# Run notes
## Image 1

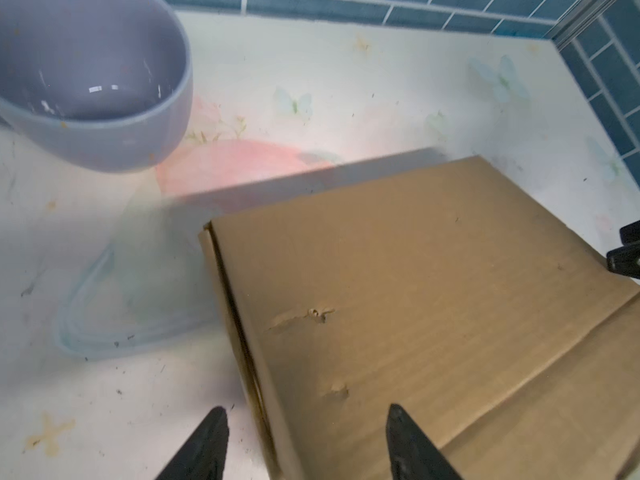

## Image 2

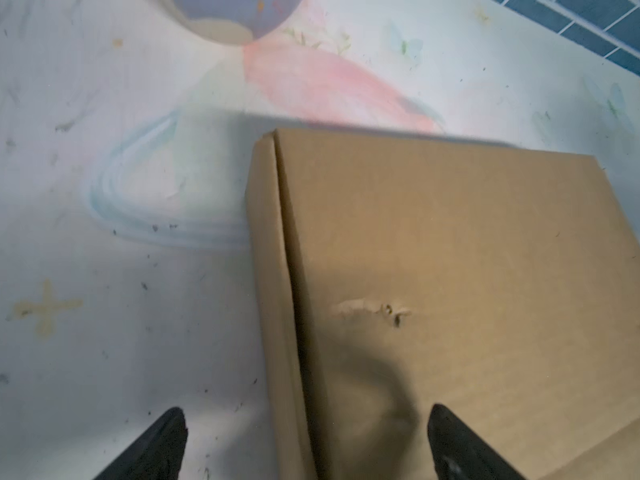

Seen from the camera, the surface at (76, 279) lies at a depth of 0.121 m.
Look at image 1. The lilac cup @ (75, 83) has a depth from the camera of 0.210 m.
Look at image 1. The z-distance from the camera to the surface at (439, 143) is 0.364 m.
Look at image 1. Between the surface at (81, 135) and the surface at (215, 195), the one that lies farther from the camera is the surface at (215, 195).
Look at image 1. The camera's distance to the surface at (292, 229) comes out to 0.181 m.
